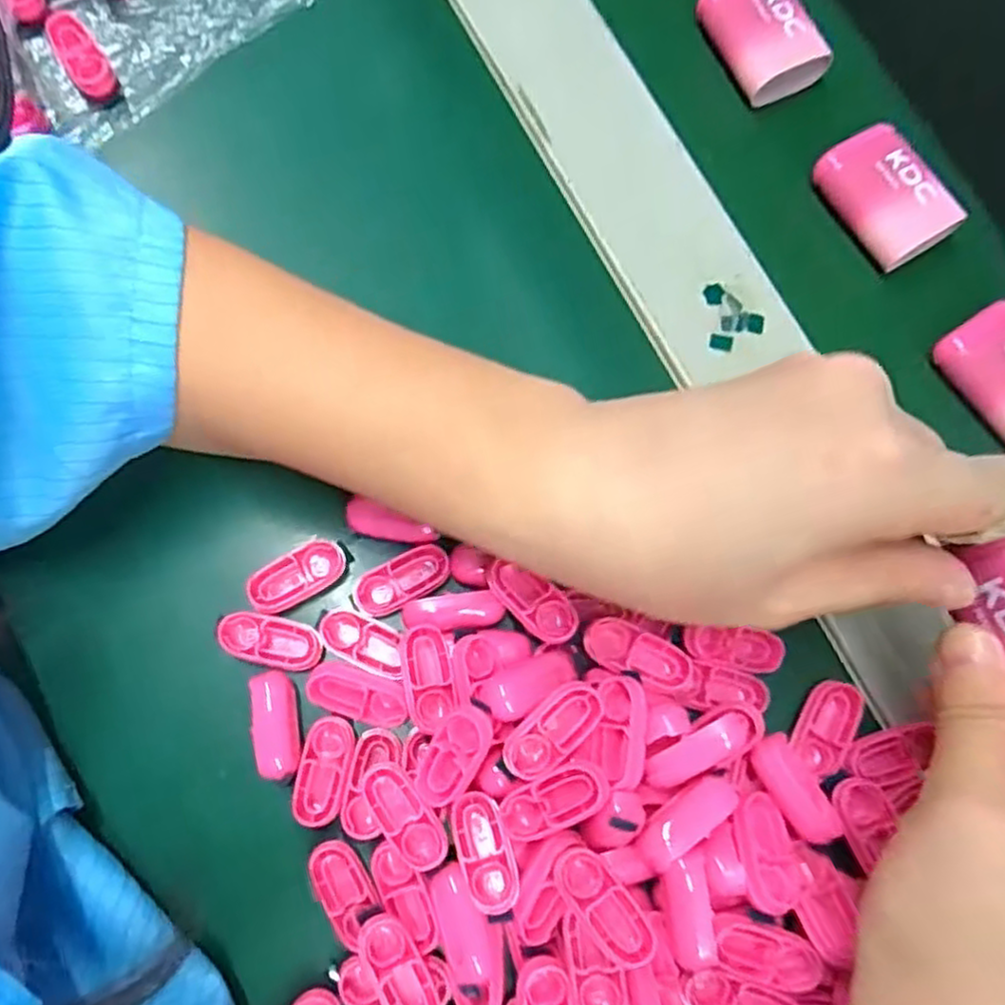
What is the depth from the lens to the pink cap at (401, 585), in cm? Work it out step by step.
Opposite edges: (356, 607), (448, 555)
True span across the line of sight ~ 3.5 cm
Apparent span = sqrt((448 - 356)**2 + (607 - 555)**2) = 106 px
Focal length ~ 710 px
Distance = focal length * true span / apparent span = 710 * 3.5 / 106 = 23.4 cm
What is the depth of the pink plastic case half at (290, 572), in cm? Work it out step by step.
Opposite edges: (250, 603), (343, 551)
True span across the line of sight ~ 3.6 cm
Apparent span = sqrt((343 - 250)**2 + (603 - 551)**2) = 107 px
Distance = focal length * true span / apparent span = 710 * 3.6 / 107 = 23.9 cm
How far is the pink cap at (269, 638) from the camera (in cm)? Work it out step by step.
Opposite edges: (216, 631), (323, 652)
True span across the line of sight ~ 3.7 cm
Apparent span = sqrt((323 - 216)**2 + (652 - 631)**2) = 109 px
Distance = focal length * true span / apparent span = 710 * 3.7 / 109 = 24.1 cm
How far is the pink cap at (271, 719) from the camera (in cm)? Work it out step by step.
Opposite edges: (270, 670), (279, 782)
True span across the line of sight ~ 3.6 cm
Apparent span = sqrt((279 - 270)**2 + (782 - 670)**2) = 112 px
Distance = focal length * true span / apparent span = 710 * 3.6 / 112 = 22.8 cm
